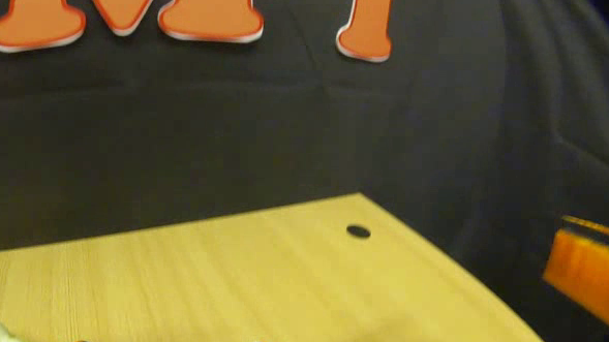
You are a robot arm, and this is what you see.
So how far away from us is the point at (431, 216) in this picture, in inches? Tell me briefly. Measured from the camera, the point at (431, 216) is 46.6 in away.
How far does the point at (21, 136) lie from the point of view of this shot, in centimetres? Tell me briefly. Relative to the camera, the point at (21, 136) sits at a depth of 35.0 cm.
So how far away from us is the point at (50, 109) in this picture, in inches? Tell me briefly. In this image, the depth of the point at (50, 109) is roughly 14.4 in.
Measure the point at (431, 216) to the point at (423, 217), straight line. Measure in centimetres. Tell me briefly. The point at (431, 216) and the point at (423, 217) are 3.8 cm apart.
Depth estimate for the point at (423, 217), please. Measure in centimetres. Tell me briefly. Relative to the camera, the point at (423, 217) sits at a depth of 117.7 cm.
